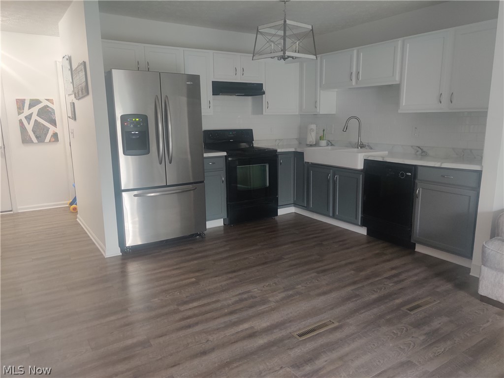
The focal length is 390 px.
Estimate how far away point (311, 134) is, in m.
5.633
